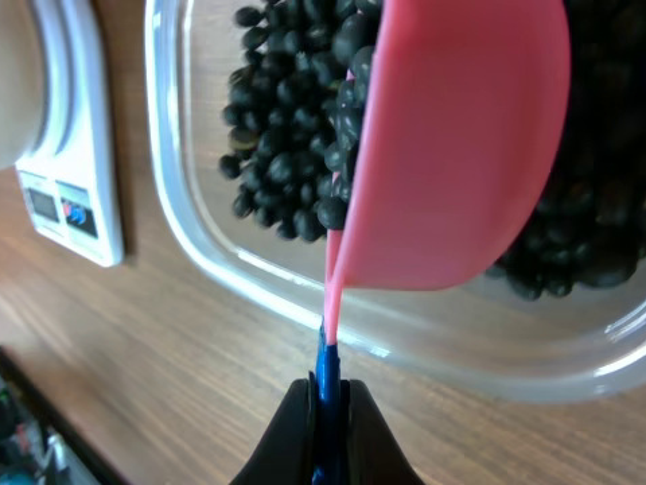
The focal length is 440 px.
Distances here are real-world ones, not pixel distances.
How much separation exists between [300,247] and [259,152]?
76 mm

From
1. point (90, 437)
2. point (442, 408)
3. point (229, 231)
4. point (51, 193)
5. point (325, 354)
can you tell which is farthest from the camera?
point (90, 437)

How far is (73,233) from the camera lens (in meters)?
0.360

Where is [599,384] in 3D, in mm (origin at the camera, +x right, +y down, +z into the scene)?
(94, 48, 145)

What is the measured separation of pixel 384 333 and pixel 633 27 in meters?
0.145

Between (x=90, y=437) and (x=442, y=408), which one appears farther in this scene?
(x=90, y=437)

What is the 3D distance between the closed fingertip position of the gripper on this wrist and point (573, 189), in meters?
0.075

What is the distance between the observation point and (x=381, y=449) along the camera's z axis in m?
0.064

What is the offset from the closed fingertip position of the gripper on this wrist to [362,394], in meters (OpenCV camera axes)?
(0.006, -0.006, -0.011)

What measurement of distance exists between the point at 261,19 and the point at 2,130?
0.210 meters

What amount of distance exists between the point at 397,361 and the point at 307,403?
126 mm

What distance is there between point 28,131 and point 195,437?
0.246 m

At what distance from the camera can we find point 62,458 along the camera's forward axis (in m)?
0.513

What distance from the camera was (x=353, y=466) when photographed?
6.2cm

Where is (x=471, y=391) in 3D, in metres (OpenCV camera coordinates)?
(0.061, 0.061, 0.177)

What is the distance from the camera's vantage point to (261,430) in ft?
0.909

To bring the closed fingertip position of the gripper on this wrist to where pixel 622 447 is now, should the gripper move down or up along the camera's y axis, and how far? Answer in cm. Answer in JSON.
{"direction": "down", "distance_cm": 3.5}

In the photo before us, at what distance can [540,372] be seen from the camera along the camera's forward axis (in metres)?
0.157

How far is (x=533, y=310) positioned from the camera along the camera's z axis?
154mm

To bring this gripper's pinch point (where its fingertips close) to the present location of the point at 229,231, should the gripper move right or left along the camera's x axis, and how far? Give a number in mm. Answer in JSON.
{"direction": "left", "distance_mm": 56}

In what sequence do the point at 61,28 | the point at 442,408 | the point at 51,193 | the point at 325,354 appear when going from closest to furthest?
the point at 325,354
the point at 442,408
the point at 61,28
the point at 51,193

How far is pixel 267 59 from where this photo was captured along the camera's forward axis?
15.2cm

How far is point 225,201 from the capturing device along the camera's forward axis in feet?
0.835

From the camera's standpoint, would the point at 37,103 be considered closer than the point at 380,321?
No

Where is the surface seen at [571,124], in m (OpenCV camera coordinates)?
(0.058, -0.028, 0.100)

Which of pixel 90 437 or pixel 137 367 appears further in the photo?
pixel 90 437

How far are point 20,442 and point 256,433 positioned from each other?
1.532ft
